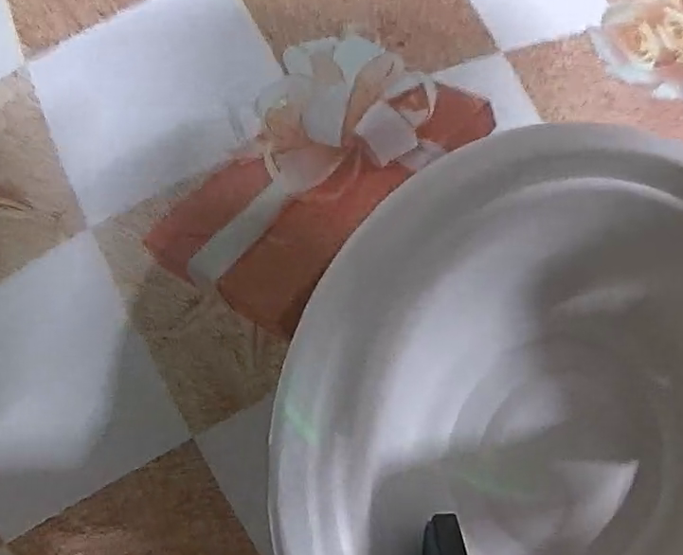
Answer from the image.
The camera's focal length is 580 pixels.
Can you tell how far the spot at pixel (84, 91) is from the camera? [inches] About 6 in.
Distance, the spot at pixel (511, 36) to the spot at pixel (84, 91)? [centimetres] The distance is about 12 cm.
